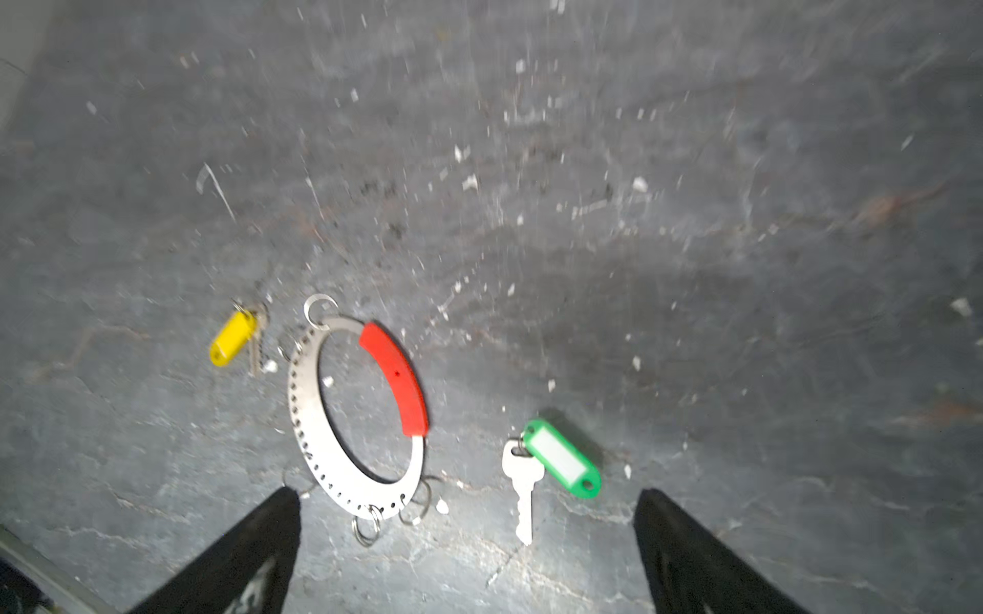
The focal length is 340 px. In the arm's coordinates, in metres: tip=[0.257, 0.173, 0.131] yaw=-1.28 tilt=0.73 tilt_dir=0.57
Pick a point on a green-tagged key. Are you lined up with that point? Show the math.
Green-tagged key: pixel (558, 459)
Going straight down, the gripper lands at: (515, 442)
Offset right in the image ≈ 0.025 m
Offset up in the image ≈ -0.007 m
Image right, in the arm's axes = (cos(yaw), sin(yaw)) = (cos(-1.28), sin(-1.28)) = (0.287, -0.958)
Image up, in the arm's axes = (-sin(yaw), cos(yaw)) = (0.958, 0.287)
Move = offset right × image right + offset up × image up = 0.025 × (0.287, -0.958) + (-0.007) × (0.958, 0.287) = (0.000, -0.026) m
New position = tip + move = (0.257, 0.173) + (0.000, -0.026) = (0.257, 0.147) m
Length of the move = √(0.000² + (-0.026)²) = 0.026 m
Lined up (within 0.02 m)? 0.026 ≥ 0.02, so no
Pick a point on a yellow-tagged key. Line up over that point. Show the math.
Yellow-tagged key: pixel (231, 338)
Going straight down, the gripper lands at: (515, 442)
Offset right in the image ≈ -0.219 m
Offset up in the image ≈ 0.068 m
Image right, in the arm's axes = (cos(yaw), sin(yaw)) = (cos(-1.28), sin(-1.28)) = (0.287, -0.958)
Image up, in the arm's axes = (-sin(yaw), cos(yaw)) = (0.958, 0.287)
Move = offset right × image right + offset up × image up = -0.219 × (0.287, -0.958) + 0.068 × (0.958, 0.287) = (0.002, 0.229) m
New position = tip + move = (0.257, 0.173) + (0.002, 0.229) = (0.259, 0.402) m
Length of the move = √(0.002² + 0.229²) = 0.229 m
Lined up before the move (within 0.02 m)? 0.229 ≥ 0.02, so no
